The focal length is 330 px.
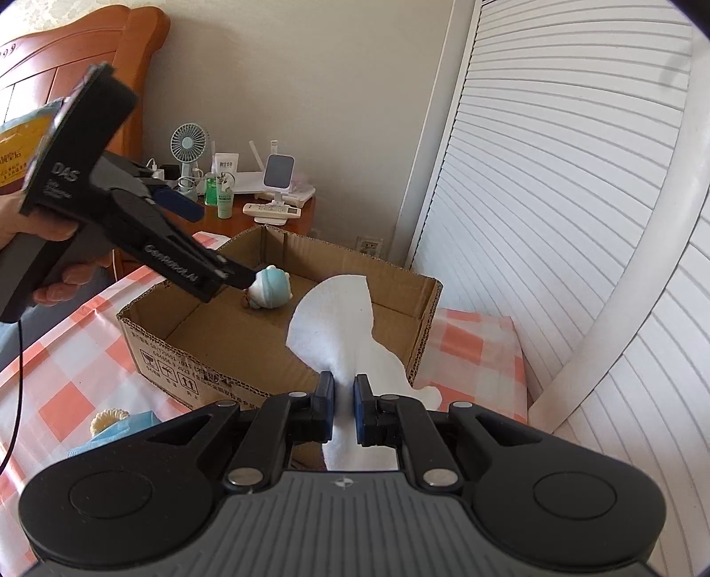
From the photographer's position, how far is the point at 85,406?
0.774 feet

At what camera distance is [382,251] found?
1083mm

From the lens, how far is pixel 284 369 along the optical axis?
0.308 m

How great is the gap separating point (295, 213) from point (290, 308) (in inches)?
15.91

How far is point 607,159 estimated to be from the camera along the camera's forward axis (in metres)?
0.273

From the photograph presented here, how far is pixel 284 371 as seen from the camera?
30.6 centimetres

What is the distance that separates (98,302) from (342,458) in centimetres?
39.1

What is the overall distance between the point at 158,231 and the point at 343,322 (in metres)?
0.111

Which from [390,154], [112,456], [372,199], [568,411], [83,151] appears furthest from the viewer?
[372,199]

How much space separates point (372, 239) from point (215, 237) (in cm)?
62.4

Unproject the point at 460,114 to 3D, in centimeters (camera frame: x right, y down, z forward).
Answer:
(29.1, -48.8, 71.8)

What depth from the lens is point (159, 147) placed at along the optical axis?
31.94 inches

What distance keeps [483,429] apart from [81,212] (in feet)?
0.703

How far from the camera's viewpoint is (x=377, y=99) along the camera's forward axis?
0.783m

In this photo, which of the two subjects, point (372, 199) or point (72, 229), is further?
point (372, 199)

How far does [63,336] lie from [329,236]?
0.852 meters

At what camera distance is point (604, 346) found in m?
0.244

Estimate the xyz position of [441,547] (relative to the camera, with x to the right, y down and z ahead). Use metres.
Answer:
(0.015, 0.040, 0.042)

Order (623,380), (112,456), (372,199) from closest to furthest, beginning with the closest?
(112,456) → (623,380) → (372,199)

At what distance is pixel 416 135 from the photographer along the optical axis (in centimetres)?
84.6

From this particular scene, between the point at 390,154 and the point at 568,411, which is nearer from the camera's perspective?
the point at 568,411

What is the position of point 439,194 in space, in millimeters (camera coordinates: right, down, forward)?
(250, -296, 837)
